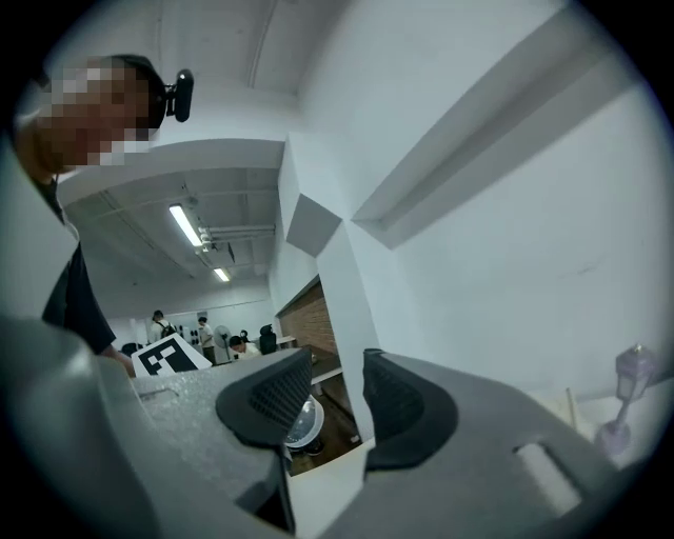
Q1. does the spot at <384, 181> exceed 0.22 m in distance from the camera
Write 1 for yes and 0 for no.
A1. 1

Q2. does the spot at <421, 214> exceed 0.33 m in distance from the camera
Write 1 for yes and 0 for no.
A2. 1

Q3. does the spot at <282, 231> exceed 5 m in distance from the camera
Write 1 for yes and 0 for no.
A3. 0

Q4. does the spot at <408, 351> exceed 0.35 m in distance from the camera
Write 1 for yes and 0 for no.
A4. 1

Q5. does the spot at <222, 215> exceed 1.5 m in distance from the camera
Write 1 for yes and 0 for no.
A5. 1

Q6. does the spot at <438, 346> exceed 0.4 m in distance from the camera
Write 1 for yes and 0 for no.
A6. 1

